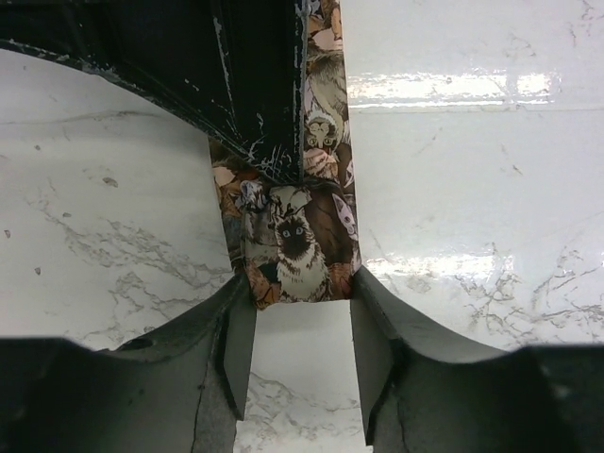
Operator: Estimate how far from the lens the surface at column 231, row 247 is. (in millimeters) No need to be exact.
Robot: Around 169 millimetres.
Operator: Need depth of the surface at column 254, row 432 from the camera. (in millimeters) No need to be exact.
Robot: 194 millimetres.
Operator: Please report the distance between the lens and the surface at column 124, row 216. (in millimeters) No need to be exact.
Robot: About 178 millimetres.
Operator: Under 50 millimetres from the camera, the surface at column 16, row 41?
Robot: Nope.
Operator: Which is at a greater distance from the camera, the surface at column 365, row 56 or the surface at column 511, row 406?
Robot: the surface at column 365, row 56
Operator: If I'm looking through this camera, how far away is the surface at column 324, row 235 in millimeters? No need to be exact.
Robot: About 138 millimetres from the camera.
